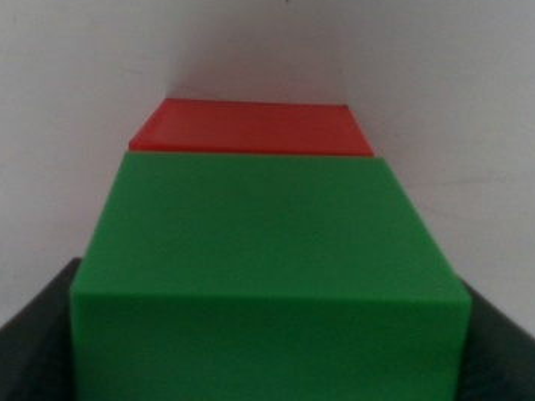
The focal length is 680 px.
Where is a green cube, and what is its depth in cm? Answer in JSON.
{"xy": [267, 289], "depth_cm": 8.9}
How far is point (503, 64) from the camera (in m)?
0.170
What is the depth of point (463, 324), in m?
0.091
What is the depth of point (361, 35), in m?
0.171
